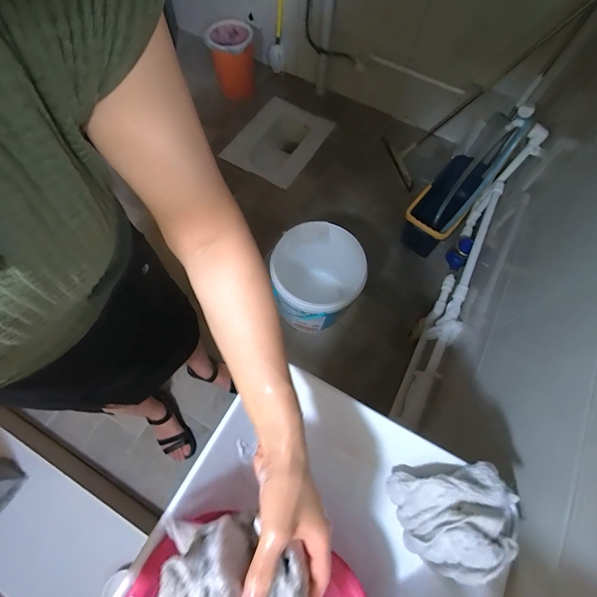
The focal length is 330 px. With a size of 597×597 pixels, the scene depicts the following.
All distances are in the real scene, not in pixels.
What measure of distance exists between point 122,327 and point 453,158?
162.5 centimetres

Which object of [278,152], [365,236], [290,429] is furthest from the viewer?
[278,152]

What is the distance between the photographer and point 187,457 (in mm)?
1122

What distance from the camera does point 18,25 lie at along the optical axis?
0.138 metres

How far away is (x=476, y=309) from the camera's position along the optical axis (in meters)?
0.976

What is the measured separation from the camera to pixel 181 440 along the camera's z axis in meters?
1.138

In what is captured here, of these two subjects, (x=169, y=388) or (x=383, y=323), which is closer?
(x=169, y=388)

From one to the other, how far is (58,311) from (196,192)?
14.7cm

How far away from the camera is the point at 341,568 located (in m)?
0.397

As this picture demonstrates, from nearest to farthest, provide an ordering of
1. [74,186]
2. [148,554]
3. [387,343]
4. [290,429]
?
[74,186]
[290,429]
[148,554]
[387,343]

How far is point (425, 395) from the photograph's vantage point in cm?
89.7

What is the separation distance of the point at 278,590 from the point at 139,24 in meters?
0.407

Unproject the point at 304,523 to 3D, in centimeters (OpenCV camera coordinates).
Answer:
(0.5, 19.7, 29.3)

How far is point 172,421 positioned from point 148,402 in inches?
4.69

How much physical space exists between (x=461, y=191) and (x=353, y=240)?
2.909 feet

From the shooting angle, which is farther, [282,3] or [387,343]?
[282,3]

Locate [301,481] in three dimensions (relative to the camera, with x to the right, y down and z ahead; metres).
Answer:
(0.003, 0.163, 0.297)

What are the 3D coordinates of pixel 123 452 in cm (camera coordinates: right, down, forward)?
(-59.8, 52.8, 114.7)

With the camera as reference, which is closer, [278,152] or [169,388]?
[169,388]

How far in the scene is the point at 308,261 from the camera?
133.5 centimetres

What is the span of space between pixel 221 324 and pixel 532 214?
4.003 ft

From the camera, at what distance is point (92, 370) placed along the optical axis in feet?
2.037

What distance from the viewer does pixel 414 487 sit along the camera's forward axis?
1.368ft
